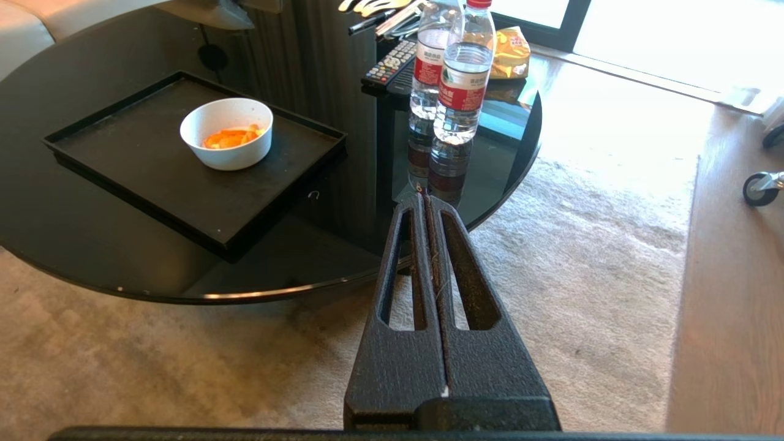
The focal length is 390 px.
Question: Would the tray @ (120, 147) be right of centre in a horizontally flipped copy of this image?
Answer: yes

Question: To find the snack bag @ (512, 49) in a copy of this photo flipped top-to-bottom, should you look on the left or right?
Answer: right

Question: If the bowl @ (233, 112) slid sideways at a constant speed, which way, left or right, would get it out of the photo later?
Answer: right

Question: To set a sponge in the opposite half of the image from the tray @ (120, 147), should the robot put it in the right or left half?
Answer: right

